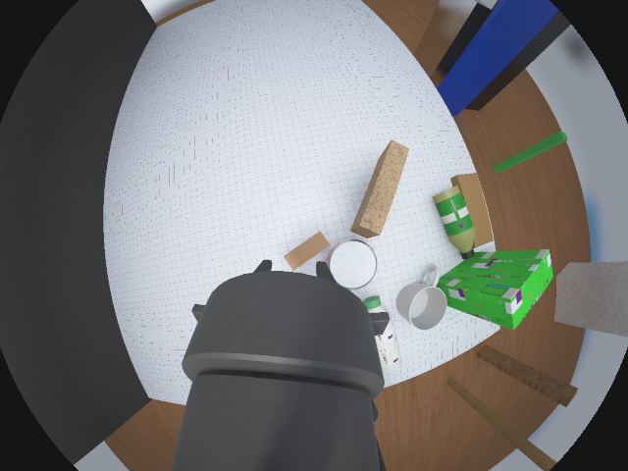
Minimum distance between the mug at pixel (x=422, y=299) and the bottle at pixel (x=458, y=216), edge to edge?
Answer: 6.4 cm
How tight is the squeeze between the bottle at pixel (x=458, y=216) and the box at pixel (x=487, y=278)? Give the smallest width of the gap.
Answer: 1.3 cm
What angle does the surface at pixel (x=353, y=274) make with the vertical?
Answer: 90°
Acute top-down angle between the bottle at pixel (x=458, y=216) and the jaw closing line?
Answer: 66°
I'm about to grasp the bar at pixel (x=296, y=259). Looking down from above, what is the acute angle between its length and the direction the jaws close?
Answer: 36°
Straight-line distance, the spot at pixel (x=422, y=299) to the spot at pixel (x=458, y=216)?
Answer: 17.6 cm
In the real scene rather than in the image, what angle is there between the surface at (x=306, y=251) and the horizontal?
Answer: 0°
